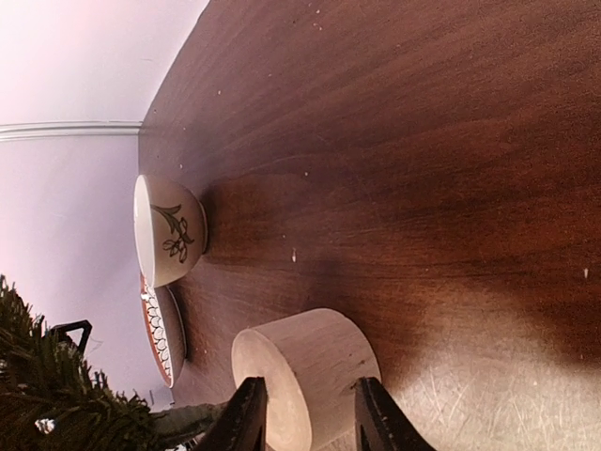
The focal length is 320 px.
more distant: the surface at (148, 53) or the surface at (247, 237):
the surface at (148, 53)
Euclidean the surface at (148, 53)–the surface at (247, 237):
39.3cm
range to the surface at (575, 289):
7.7cm
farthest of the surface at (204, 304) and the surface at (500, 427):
the surface at (204, 304)
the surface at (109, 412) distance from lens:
10.0cm
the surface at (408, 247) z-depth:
13.2cm
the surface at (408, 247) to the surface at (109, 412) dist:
14.7cm
